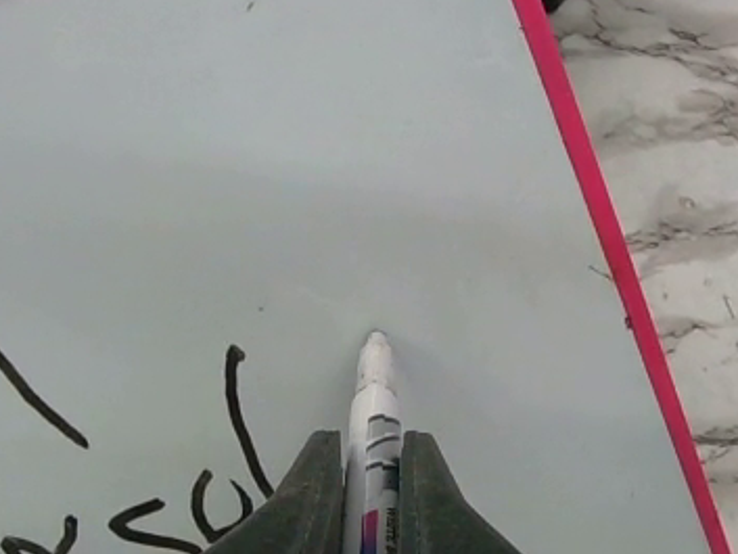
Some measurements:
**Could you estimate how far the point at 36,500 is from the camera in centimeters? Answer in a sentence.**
The picture puts the point at 36,500 at a depth of 18 centimeters.

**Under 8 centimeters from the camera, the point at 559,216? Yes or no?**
no

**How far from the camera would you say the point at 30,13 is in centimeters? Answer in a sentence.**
The camera sees the point at 30,13 at a depth of 15 centimeters.

